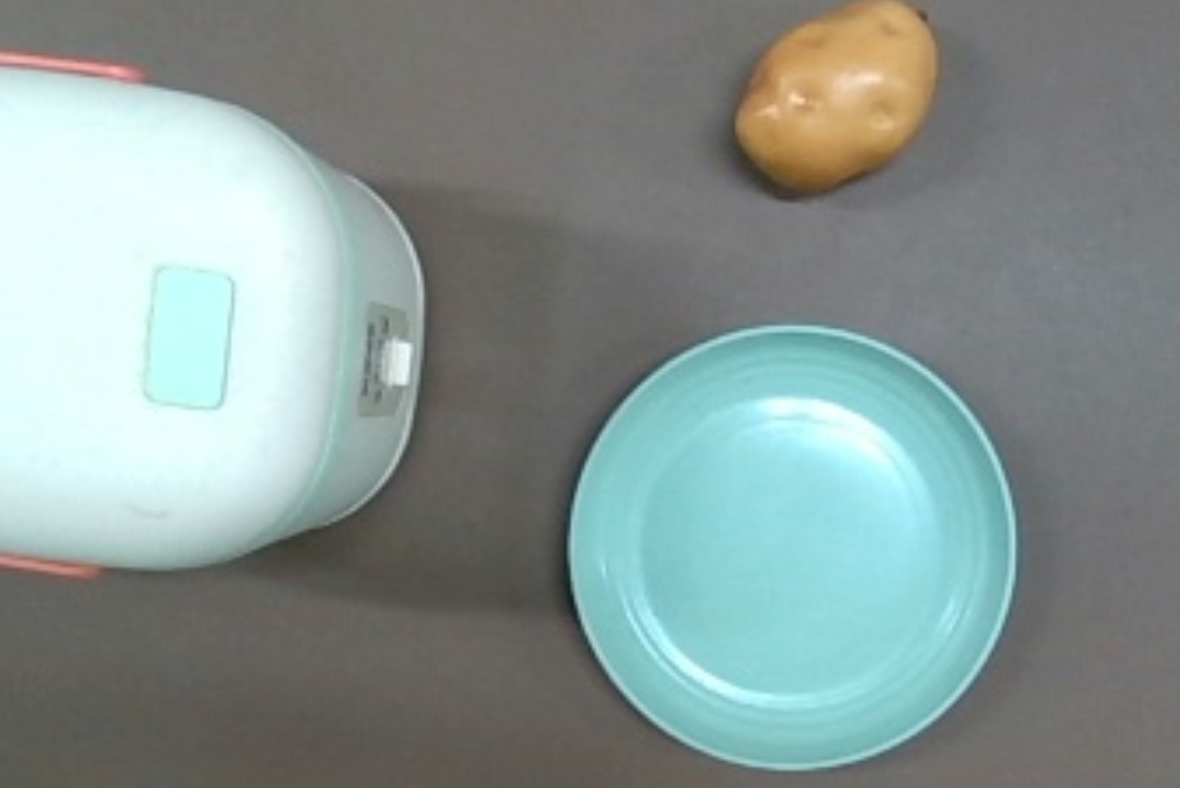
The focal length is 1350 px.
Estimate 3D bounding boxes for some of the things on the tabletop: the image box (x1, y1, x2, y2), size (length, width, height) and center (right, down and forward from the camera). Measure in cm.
turquoise plate: [571, 326, 1015, 770], [19.3, 19.2, 1.8], [9.1, 7.1, 60.4] cm

